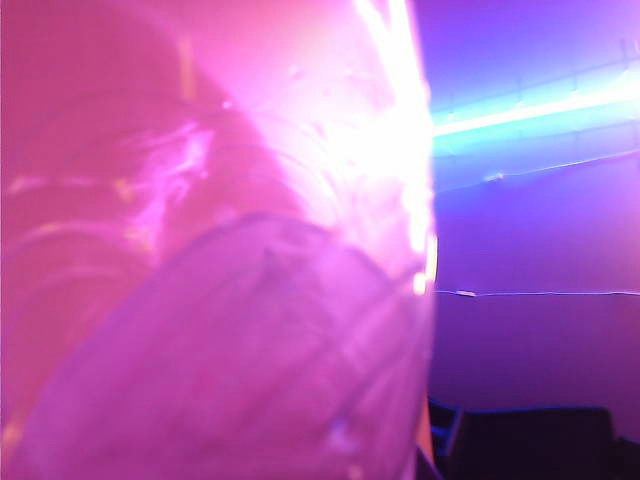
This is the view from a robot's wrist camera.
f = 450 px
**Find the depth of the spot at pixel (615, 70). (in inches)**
56.6 in

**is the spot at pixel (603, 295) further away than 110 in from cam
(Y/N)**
N

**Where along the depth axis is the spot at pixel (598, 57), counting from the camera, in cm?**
145.5 cm

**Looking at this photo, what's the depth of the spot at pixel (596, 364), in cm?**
154.6 cm

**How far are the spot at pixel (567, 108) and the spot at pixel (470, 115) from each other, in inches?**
12.2 in

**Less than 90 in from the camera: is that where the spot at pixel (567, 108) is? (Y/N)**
Y

